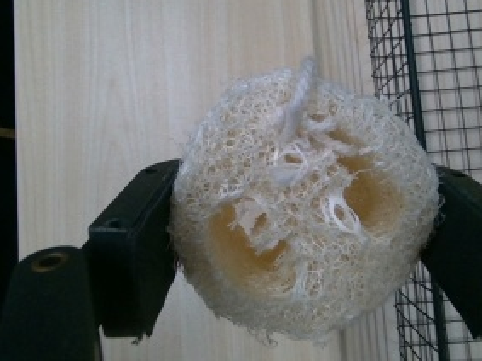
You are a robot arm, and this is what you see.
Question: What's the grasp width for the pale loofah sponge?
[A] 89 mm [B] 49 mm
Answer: [B]

